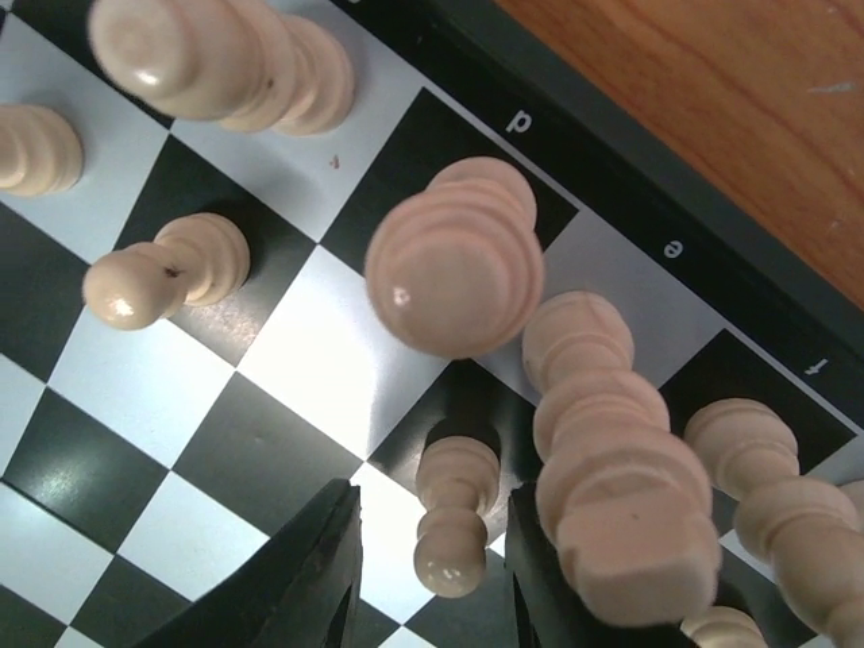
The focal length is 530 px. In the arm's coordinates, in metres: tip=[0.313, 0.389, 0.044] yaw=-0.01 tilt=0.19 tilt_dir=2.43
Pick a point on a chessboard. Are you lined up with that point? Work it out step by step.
Chessboard: pixel (164, 446)
Going straight down, the gripper lands at: (438, 510)
Error right in the picture ≈ -0.060 m
Error up in the picture ≈ 0.001 m
Picture right, in the arm's axes = (cos(yaw), sin(yaw)) = (cos(-0.01), sin(-0.01)) = (1.000, -0.010)
Picture up, in the arm's axes = (-sin(yaw), cos(yaw)) = (0.010, 1.000)
Move = error right × picture right + error up × picture up = -0.060 × (1.000, -0.010) + 0.001 × (0.010, 1.000) = (-0.060, 0.002) m
Goal = tip + move = (0.313, 0.389) + (-0.060, 0.002) = (0.253, 0.391) m
Length of the move = √((-0.060)² + 0.002²) = 0.060 m
Lined up (within 0.02 m)? 0.060 ≥ 0.02, so no
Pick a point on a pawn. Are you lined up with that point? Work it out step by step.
Pawn: pixel (193, 263)
Going straight down, the gripper lands at: (438, 510)
Error right in the picture ≈ -0.037 m
Error up in the picture ≈ 0.046 m
Picture right, in the arm's axes = (cos(yaw), sin(yaw)) = (cos(-0.01), sin(-0.01)) = (1.000, -0.010)
Picture up, in the arm's axes = (-sin(yaw), cos(yaw)) = (0.010, 1.000)
Move = error right × picture right + error up × picture up = -0.037 × (1.000, -0.010) + 0.046 × (0.010, 1.000) = (-0.037, 0.046) m
Goal = tip + move = (0.313, 0.389) + (-0.037, 0.046) = (0.276, 0.435) m
Length of the move = √((-0.037)² + 0.046²) = 0.059 m
Lined up (within 0.02 m)? 0.059 ≥ 0.02, so no
